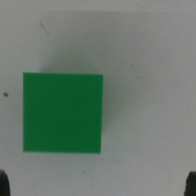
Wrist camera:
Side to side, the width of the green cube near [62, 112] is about 50 mm.
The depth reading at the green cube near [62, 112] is 182 mm.
